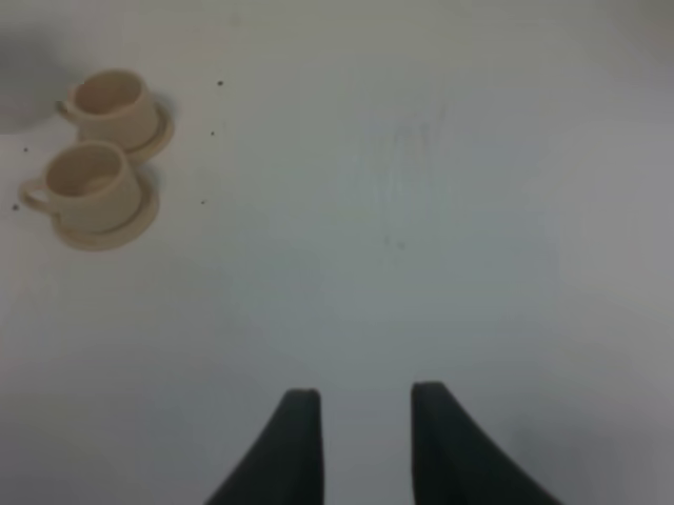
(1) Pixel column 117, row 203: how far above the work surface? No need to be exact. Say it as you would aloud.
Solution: One inch.
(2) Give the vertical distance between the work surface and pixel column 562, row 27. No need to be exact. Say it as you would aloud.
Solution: Zero inches.
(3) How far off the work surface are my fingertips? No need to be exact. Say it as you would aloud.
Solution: Nine inches.
